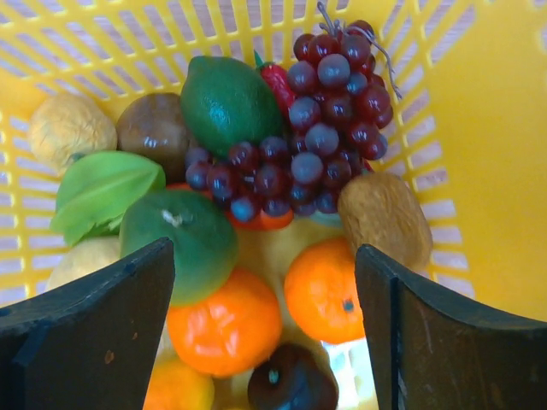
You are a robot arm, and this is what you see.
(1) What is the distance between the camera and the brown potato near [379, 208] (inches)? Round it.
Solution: About 8 in from the camera.
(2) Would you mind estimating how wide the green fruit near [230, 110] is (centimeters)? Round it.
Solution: Best guess: 6 cm.
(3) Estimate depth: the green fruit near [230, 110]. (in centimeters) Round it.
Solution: Roughly 24 cm from the viewpoint.
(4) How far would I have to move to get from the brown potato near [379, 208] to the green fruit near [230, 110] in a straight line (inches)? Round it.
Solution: Just about 5 in.
